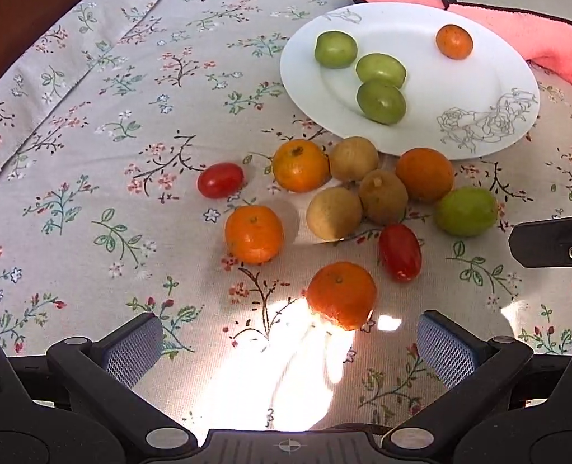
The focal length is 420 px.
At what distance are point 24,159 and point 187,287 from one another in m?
0.18

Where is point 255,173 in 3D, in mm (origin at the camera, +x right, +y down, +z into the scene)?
(-19, -36, 253)

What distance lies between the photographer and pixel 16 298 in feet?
0.68

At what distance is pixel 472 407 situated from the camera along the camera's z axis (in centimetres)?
6.9

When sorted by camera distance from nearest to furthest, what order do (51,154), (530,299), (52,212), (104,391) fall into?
(104,391), (530,299), (52,212), (51,154)

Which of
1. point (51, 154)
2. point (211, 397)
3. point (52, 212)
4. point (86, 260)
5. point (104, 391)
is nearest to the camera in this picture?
point (104, 391)

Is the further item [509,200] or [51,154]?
[51,154]

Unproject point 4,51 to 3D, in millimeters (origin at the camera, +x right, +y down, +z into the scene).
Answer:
(-251, -157, 284)

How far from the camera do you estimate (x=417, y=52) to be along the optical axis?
0.32m

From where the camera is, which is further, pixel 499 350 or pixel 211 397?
pixel 211 397

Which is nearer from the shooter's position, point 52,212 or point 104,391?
point 104,391

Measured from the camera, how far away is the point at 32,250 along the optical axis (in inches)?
8.90

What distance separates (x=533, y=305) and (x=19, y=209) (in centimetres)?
32.6

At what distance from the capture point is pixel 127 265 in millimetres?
219

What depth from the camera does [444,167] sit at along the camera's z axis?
221mm

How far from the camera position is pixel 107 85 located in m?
0.32

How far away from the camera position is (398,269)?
7.92 inches

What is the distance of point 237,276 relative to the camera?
215 millimetres

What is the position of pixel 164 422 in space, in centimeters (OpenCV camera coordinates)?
(-2.2, 3.4, 6.7)

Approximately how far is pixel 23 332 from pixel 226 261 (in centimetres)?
12.3

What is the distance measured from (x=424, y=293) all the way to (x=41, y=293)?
210 millimetres

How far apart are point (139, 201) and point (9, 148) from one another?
13.6cm

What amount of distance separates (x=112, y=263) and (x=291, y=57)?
204mm
